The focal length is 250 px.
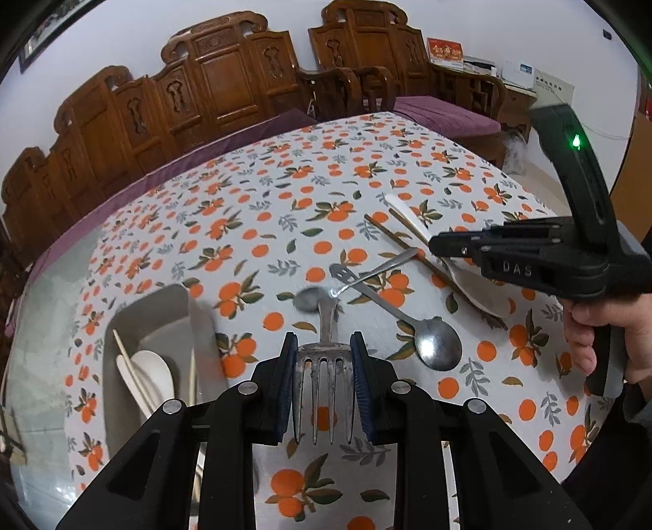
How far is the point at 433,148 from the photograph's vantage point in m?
0.451

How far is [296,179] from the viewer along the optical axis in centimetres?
41.1

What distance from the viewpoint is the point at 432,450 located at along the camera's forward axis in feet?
0.161

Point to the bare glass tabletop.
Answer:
[45,326]

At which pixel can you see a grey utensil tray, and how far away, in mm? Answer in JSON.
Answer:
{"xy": [158, 322], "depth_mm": 239}

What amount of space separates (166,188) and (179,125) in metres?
0.706

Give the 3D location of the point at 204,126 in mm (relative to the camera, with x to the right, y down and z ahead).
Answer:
(-567, -659, 968)

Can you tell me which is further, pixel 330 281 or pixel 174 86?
pixel 174 86

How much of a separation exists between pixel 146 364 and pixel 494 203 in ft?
1.635

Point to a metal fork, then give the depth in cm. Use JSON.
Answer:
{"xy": [325, 350], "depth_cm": 12.6}

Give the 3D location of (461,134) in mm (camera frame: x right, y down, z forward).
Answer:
(531, -521, 797)

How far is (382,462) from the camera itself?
0.147m

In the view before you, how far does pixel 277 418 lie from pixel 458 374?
0.588 feet

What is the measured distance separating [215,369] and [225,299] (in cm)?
9.1

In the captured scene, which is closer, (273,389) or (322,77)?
(273,389)

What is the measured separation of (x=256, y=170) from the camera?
461 millimetres

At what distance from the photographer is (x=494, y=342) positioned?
194 mm

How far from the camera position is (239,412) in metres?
0.064

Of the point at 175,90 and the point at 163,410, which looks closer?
the point at 163,410

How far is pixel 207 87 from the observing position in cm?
87.5
